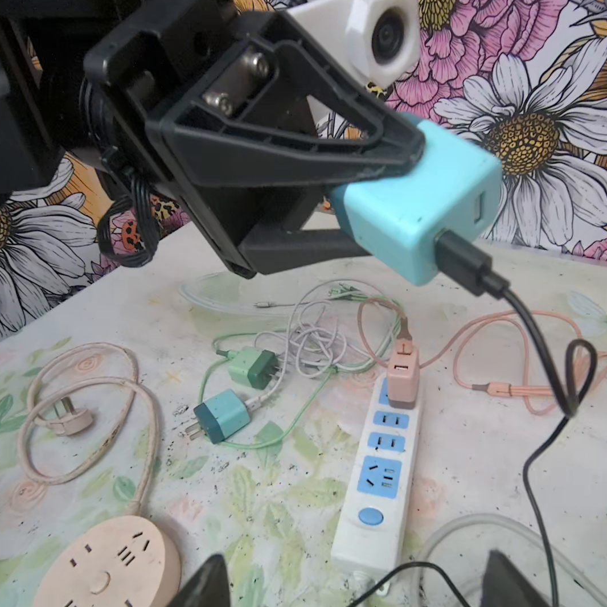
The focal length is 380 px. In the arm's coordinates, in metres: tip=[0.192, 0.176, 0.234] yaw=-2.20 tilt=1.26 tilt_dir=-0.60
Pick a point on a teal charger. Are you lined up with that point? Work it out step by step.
Teal charger: at (415, 200)
Spot straight below the gripper: below the picture
Gap right in the picture ~ 0.026 m
Gap up in the picture ~ 0.082 m
Picture right, in the arm's axes = (cos(yaw), sin(yaw)) = (cos(-2.20), sin(-2.20)) = (-0.589, -0.808)
Picture up, in the arm's axes = (-sin(yaw), cos(yaw)) = (0.808, -0.589)
Move = gap right * picture right + gap up * picture up = 0.026 * (-0.589, -0.808) + 0.082 * (0.808, -0.589) = (0.051, -0.069) m
Goal = tip + move = (0.192, 0.176) + (0.051, -0.069) = (0.243, 0.107) m
Length of the move = sqrt(0.051**2 + (-0.069)**2) = 0.086 m
Lined up (within 0.02 m)? 0.086 >= 0.02, so no
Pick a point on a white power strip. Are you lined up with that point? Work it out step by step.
White power strip: at (381, 466)
Spot straight below the gripper: below the picture
Gap right in the picture ~ 0.006 m
Gap up in the picture ~ 0.145 m
Picture right, in the arm's axes = (cos(yaw), sin(yaw)) = (cos(-2.20), sin(-2.20)) = (-0.589, -0.808)
Picture up, in the arm's axes = (-sin(yaw), cos(yaw)) = (0.808, -0.589)
Move = gap right * picture right + gap up * picture up = 0.006 * (-0.589, -0.808) + 0.145 * (0.808, -0.589) = (0.114, -0.090) m
Goal = tip + move = (0.192, 0.176) + (0.114, -0.090) = (0.306, 0.086) m
Length of the move = sqrt(0.114**2 + (-0.090)**2) = 0.145 m
Lined up (within 0.02 m)? 0.145 >= 0.02, so no
